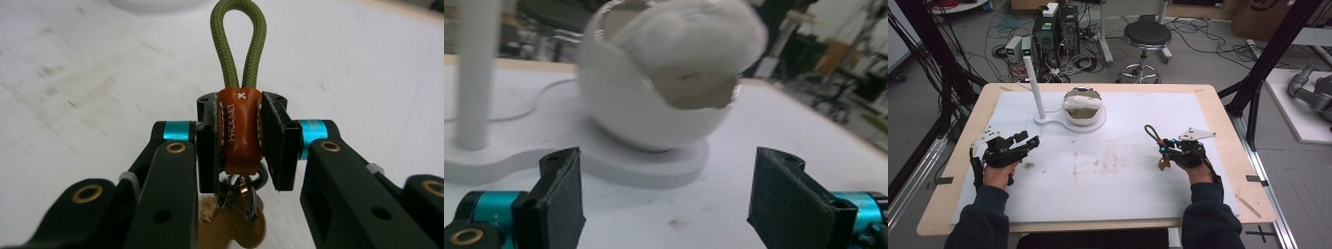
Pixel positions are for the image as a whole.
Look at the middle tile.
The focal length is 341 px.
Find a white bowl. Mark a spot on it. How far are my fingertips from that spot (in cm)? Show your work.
Where the fingertips would meet: at (667, 193), depth ≈ 11.4 cm
White bowl: at (659, 100), depth ≈ 23.3 cm
Ahead = object depth - fingertip depth = 23.3 - 11.4 = 11.9 cm
Right of the fingertips ≈ 0.5 cm
Down from the fingertips ≈ -5.5 cm
Total distance = √(ahead² + right² + down²) = √(11.9² + 0.5² + (-5.5)²) = 13.1 cm
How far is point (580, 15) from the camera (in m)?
1.185
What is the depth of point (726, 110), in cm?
26.5
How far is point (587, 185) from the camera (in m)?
0.251
